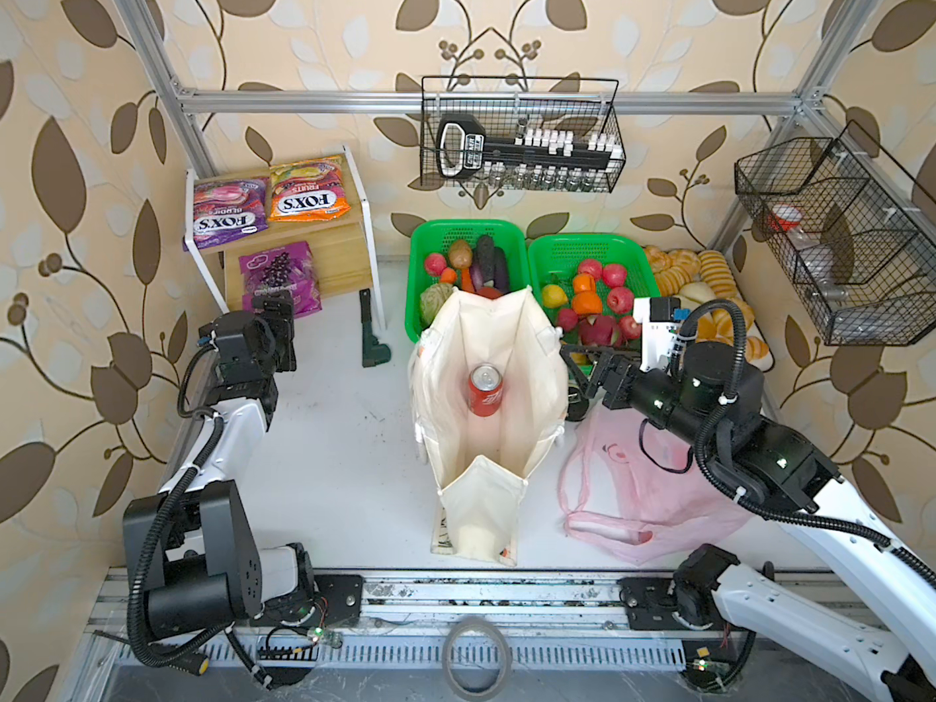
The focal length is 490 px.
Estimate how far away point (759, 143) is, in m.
1.003
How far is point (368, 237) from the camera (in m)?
0.866
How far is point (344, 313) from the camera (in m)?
1.106
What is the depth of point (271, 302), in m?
0.785
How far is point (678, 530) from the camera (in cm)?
75.6
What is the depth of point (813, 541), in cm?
45.2
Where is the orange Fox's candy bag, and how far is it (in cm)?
(311, 190), 82.7 cm
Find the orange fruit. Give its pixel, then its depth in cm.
(586, 300), 107.4 cm
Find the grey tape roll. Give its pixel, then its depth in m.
(472, 622), 0.757 m
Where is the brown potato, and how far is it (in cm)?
(461, 255), 113.7 cm
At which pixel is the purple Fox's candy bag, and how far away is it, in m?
(225, 210), 0.810 m
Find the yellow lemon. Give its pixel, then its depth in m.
(553, 296), 1.094 m
